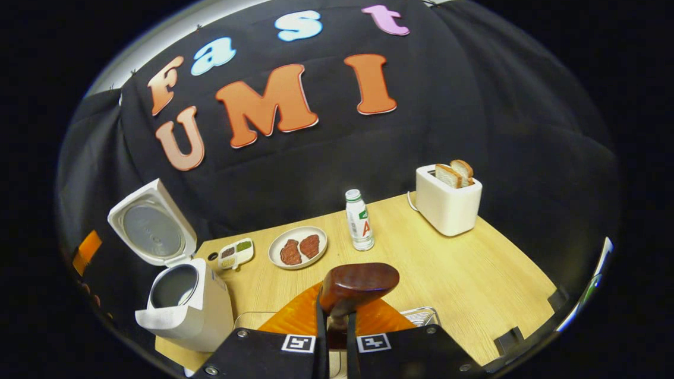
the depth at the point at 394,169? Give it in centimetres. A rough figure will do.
80 cm
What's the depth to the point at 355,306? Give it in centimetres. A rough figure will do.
8 cm
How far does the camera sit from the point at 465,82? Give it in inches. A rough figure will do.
24 in
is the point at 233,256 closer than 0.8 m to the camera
yep
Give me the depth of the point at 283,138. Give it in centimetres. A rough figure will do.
71 cm
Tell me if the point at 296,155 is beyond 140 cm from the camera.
nope
